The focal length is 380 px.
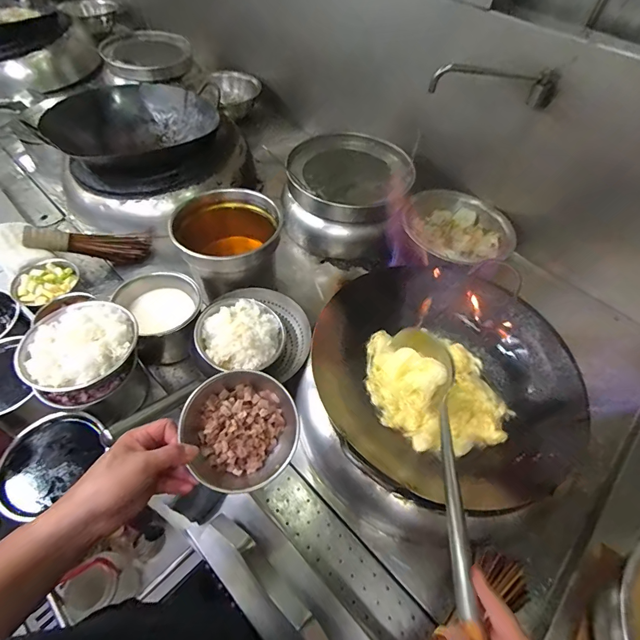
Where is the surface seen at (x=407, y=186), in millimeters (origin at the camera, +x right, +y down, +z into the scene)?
(226, -345, 979)

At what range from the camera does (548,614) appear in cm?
56.9

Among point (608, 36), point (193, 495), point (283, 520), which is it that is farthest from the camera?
point (608, 36)

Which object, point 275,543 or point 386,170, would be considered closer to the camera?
point 275,543

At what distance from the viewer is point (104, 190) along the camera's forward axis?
3.352 feet

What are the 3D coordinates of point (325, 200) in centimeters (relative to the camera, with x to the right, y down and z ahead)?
(1.4, -30.8, 97.9)

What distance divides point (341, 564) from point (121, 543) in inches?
38.47

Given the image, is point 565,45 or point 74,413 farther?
point 565,45

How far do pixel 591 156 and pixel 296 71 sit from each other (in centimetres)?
110.8

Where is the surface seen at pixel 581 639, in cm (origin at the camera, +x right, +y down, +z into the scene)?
(36.7, 44.8, 53.3)

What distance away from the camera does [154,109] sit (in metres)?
1.222

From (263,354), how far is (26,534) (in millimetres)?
455

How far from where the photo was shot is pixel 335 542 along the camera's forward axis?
0.638m

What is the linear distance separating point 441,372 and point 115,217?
37.57 inches

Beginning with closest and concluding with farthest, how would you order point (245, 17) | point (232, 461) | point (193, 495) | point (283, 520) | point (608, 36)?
point (232, 461) < point (193, 495) < point (283, 520) < point (608, 36) < point (245, 17)

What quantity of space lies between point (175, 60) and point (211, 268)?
1215 millimetres

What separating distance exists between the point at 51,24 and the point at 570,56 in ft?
6.134

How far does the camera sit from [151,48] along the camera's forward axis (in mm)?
1487

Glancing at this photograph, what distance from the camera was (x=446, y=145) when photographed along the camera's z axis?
1.016 metres

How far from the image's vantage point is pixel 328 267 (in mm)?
1051

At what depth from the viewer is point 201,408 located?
0.479 metres

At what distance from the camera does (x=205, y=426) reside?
18.60 inches
